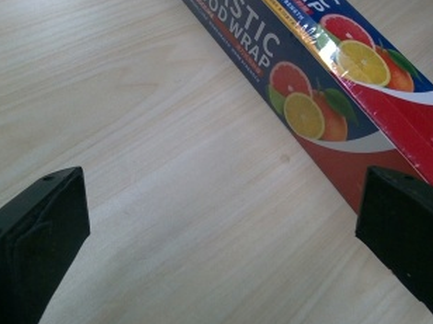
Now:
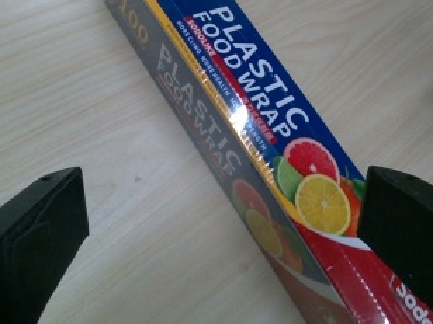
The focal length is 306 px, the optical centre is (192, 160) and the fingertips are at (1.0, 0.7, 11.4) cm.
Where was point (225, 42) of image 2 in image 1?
out of view
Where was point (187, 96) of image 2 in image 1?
out of view
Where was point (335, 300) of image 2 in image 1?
[383, 148]
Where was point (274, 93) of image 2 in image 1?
out of view
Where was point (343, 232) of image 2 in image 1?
[385, 84]
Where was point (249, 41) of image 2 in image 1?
out of view
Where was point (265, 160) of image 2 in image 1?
[303, 27]
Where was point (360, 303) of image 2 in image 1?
[409, 142]
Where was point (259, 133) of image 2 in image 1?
[295, 7]
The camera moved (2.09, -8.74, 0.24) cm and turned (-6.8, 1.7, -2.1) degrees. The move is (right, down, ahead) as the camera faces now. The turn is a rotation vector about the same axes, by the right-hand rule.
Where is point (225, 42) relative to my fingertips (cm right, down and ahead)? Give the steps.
Match in image 1: out of view, so can't triangulate
Depth by eye ≈ 16.9 cm
Right of the camera = (x - centre x) · depth / focal length = (225 - 192) · 16.9 / 306 = 1.8 cm
Down from the camera = (y - centre y) · depth / focal length = (42 - 160) · 16.9 / 306 = -6.5 cm
Offset = (right, down, depth) - fingertips = (1.8, -6.5, 16.9) - (1.0, 0.7, 11.4) = (0.8, -7.2, 5.5) cm
Between the fingers? no
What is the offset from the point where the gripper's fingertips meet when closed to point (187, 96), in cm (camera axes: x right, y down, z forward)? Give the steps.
Match in image 1: out of view, so can't triangulate
Depth by eye ≈ 17.9 cm
Right of the camera = (x - centre x) · depth / focal length = (187 - 192) · 17.9 / 306 = -0.3 cm
Down from the camera = (y - centre y) · depth / focal length = (96 - 160) · 17.9 / 306 = -3.7 cm
Offset = (right, down, depth) - fingertips = (-0.3, -3.7, 17.9) - (1.0, 0.7, 11.4) = (-1.3, -4.4, 6.5) cm
Between the fingers? no
